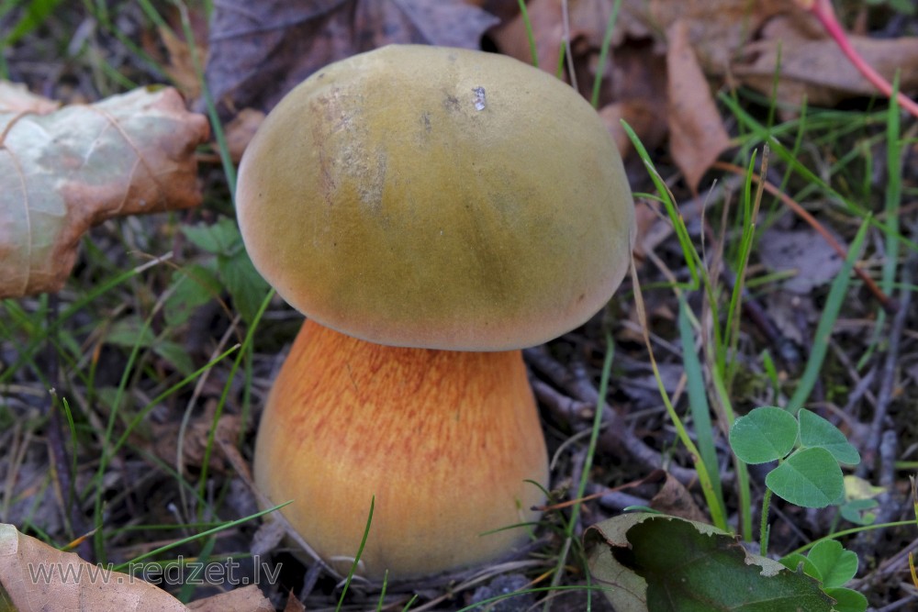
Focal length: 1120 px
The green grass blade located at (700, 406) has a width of 0.4 centimetres.
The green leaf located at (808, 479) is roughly 1.5 centimetres across.
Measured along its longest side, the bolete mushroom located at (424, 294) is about 9.7 centimetres.
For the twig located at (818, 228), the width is 0.2 centimetres.
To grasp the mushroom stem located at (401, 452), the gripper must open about 5.9 centimetres.
